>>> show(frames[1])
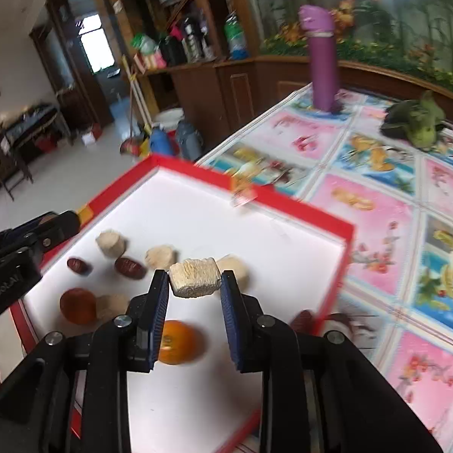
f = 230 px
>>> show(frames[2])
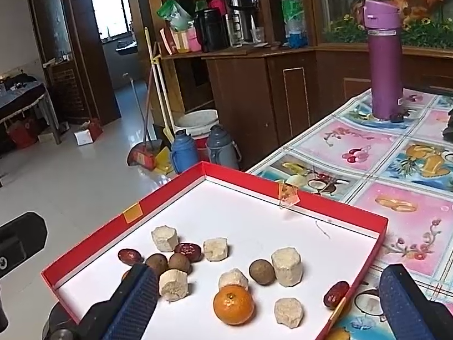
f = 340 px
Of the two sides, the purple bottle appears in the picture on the right.
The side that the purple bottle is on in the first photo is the right.
